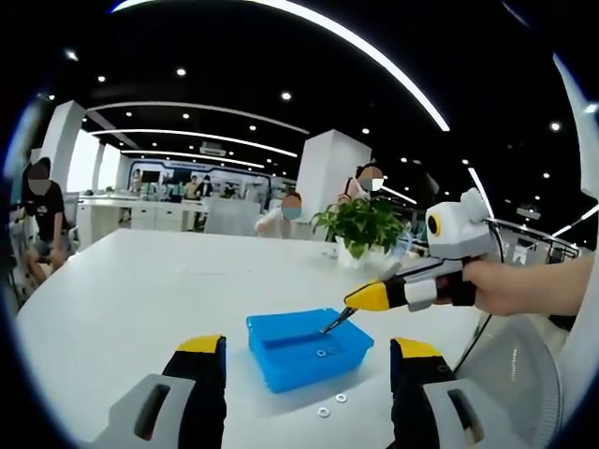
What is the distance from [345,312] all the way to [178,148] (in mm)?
5685

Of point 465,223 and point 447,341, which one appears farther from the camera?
point 447,341

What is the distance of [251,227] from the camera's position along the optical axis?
1.768 metres

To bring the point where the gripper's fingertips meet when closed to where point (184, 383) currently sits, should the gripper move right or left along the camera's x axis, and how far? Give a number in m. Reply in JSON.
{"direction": "left", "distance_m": 0.052}

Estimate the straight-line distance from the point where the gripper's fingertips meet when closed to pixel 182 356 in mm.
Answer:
80

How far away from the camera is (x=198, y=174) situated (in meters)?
4.250

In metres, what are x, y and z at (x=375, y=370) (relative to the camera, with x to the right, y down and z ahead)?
(0.109, 0.211, 0.262)

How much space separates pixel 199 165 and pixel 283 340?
5.246 meters

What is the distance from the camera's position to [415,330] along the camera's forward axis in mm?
397

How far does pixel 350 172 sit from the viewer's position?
3.168 m

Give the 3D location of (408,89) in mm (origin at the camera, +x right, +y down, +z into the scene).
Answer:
(886, -1373, 1190)

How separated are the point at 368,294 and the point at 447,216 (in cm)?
12.3

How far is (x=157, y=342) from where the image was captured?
0.691ft

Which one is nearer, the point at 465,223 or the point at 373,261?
the point at 465,223

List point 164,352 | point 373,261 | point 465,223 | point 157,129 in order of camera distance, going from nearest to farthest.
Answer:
1. point 465,223
2. point 164,352
3. point 373,261
4. point 157,129

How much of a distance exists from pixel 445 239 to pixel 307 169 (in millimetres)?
3571

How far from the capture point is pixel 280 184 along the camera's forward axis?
480.9 centimetres

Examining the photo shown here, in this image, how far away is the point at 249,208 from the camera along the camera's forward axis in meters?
1.735

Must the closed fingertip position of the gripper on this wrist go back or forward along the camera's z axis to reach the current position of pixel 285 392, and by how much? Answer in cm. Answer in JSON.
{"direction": "forward", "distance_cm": 8.6}

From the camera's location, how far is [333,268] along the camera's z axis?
81.3cm

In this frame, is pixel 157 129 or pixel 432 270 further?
pixel 157 129

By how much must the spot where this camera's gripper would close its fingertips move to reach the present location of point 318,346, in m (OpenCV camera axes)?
(0.013, 0.124, 0.197)

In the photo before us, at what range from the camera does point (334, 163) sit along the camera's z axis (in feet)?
9.887

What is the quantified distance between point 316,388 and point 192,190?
5.176m

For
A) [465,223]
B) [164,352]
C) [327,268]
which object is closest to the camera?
[465,223]

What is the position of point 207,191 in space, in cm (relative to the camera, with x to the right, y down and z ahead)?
(-256.0, -129.6, 436.1)

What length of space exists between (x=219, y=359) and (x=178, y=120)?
4.762 meters
